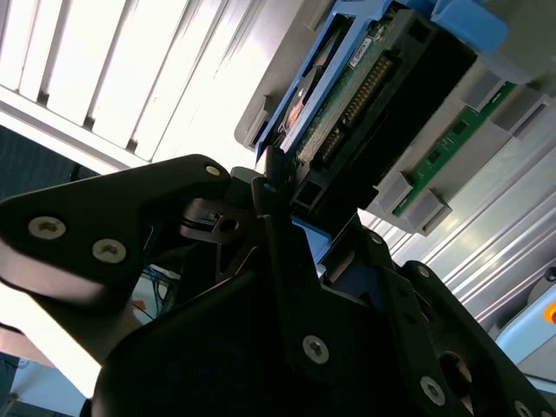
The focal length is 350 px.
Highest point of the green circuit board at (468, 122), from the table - 0.03 meters
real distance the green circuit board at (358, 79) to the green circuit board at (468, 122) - 0.20 meters
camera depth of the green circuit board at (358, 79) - 0.11 meters
